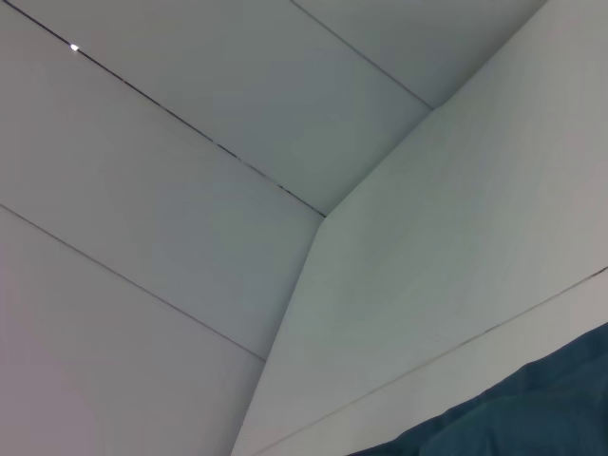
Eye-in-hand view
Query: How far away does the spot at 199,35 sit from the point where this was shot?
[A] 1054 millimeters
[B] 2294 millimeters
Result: [A]
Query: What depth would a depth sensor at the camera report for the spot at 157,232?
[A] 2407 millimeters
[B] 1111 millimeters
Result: [B]
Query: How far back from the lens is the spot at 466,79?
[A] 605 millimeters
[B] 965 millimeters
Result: [B]
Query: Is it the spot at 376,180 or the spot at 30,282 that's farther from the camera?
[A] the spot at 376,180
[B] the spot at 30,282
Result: [A]
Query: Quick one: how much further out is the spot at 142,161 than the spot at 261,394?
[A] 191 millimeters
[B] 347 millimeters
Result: [A]
